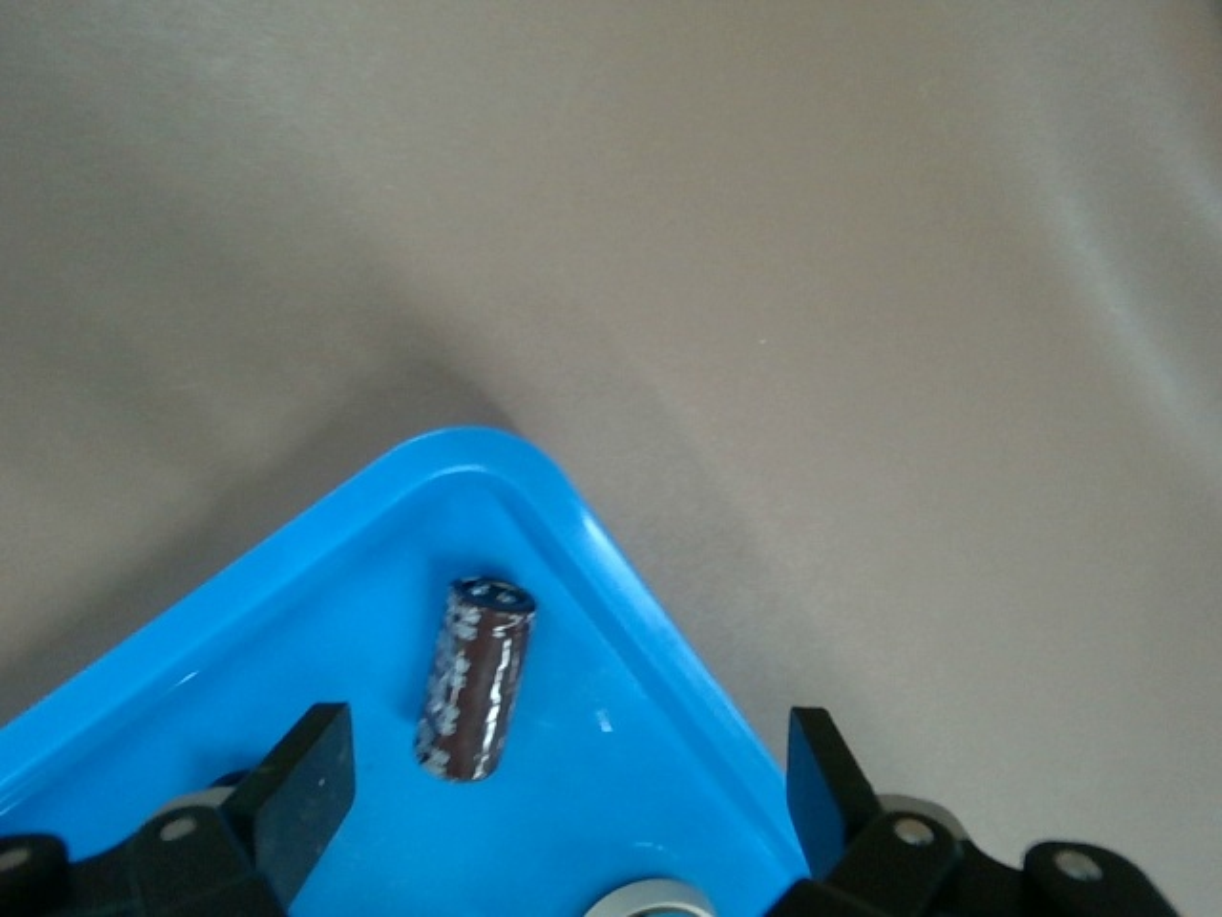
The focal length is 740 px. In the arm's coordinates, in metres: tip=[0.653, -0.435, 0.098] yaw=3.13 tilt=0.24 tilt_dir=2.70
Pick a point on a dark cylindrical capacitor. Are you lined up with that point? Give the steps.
Dark cylindrical capacitor: at (489, 612)
Where the gripper would land: (533, 621)
Offset right in the image ≈ -0.014 m
Offset up in the image ≈ 0.006 m
Image right, in the arm's axes = (cos(yaw), sin(yaw)) = (cos(3.13), sin(3.13)) = (-1.000, 0.012)
Image up, in the arm's axes = (-sin(yaw), cos(yaw)) = (-0.012, -1.000)
Move = offset right × image right + offset up × image up = -0.014 × (-1.000, 0.012) + 0.006 × (-0.012, -1.000) = (0.014, -0.006) m
New position = tip + move = (0.653, -0.435) + (0.014, -0.006) = (0.667, -0.441) m
Length of the move = √(0.014² + (-0.006)²) = 0.015 m
Lined up (within 0.02 m)? 0.015 < 0.02, so yes
